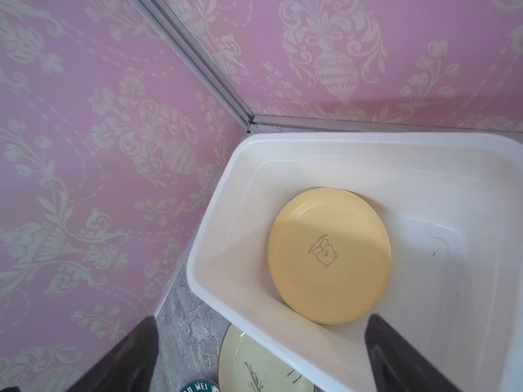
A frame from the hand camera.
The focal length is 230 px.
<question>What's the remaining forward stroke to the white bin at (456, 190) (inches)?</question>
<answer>Approximately 6.7 inches</answer>
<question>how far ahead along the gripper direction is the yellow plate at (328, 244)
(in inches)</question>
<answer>Approximately 9.8 inches</answer>
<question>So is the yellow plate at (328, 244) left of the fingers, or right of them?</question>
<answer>Right</answer>
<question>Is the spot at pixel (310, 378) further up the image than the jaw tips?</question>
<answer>No</answer>
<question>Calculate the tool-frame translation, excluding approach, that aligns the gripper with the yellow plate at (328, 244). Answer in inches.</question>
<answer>4.6 inches right, 6.1 inches down</answer>
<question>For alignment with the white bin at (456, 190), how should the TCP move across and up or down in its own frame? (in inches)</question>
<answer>8.7 inches right, 1.0 inches down</answer>
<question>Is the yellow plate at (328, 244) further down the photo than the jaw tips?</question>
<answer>No</answer>
